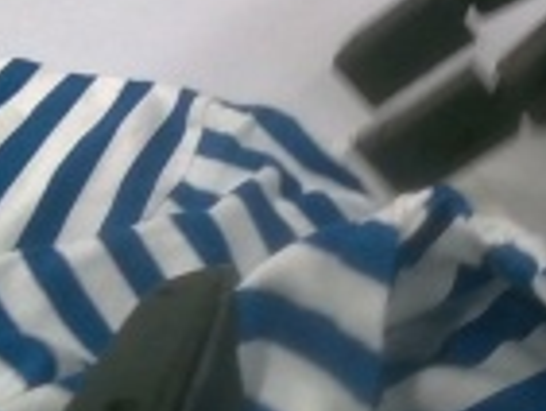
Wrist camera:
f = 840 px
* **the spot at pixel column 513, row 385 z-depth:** 162 mm
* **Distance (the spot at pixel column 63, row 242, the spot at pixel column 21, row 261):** 20 mm
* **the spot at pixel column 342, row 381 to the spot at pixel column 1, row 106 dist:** 165 mm
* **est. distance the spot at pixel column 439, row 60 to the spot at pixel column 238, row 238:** 96 mm
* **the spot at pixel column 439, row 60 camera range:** 252 mm
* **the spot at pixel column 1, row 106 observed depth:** 256 mm
